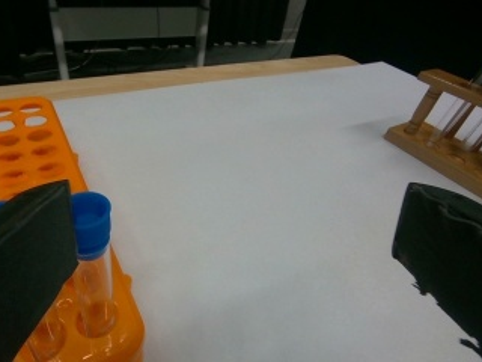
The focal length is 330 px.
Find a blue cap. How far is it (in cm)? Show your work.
Location: (91, 204)
Opposite edges: (91, 192), (91, 258)
Span in pixels = 258 - 192 = 66 px
True span: about 2.2 cm
Depth = focal length * true span / span in pixels = 330 * 2.2 / 66 = 11.0 cm
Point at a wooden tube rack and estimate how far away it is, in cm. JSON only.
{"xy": [481, 172], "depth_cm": 34.1}
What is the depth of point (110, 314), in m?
0.144
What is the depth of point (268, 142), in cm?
36.5
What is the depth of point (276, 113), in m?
0.419
